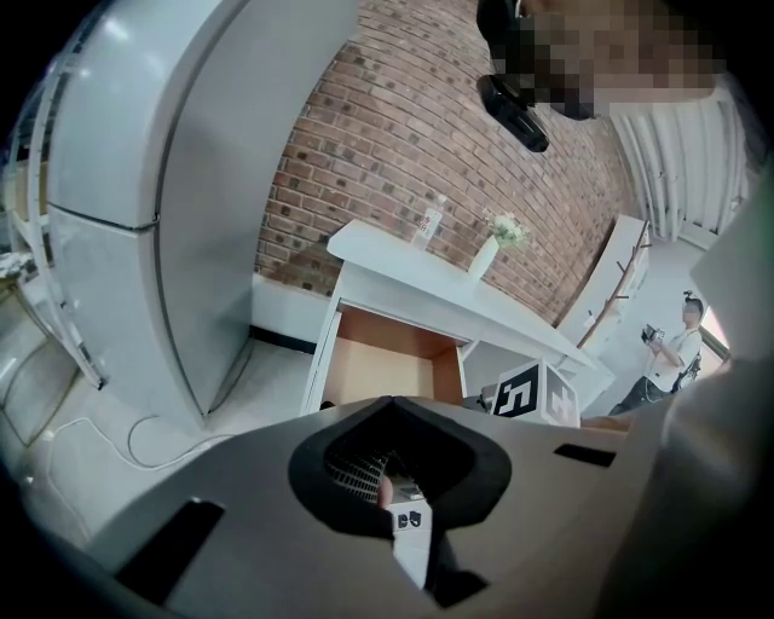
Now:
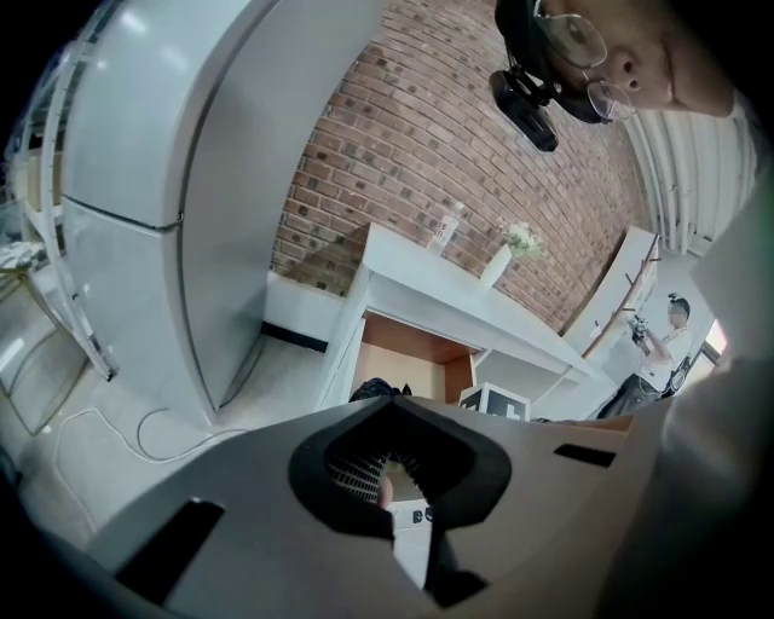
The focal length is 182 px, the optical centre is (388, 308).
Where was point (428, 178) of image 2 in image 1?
[410, 172]
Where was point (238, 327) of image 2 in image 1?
[225, 331]
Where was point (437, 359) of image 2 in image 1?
[423, 354]
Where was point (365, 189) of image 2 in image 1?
[347, 186]
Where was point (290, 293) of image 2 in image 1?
[276, 295]
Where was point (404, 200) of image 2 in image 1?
[387, 195]
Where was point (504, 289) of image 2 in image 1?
[494, 282]
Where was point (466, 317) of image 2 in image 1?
[447, 306]
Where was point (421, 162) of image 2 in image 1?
[402, 157]
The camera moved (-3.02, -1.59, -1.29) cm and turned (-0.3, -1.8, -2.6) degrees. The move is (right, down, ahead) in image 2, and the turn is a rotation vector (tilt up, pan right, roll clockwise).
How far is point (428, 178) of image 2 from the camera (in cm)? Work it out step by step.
Match in image 1: (410, 172)
Lens distortion: too large to triangulate
Depth by eye ≈ 63.6 cm
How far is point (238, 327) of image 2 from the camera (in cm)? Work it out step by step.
Match in image 1: (225, 331)
Lens distortion: too large to triangulate
Depth by eye ≈ 54.9 cm
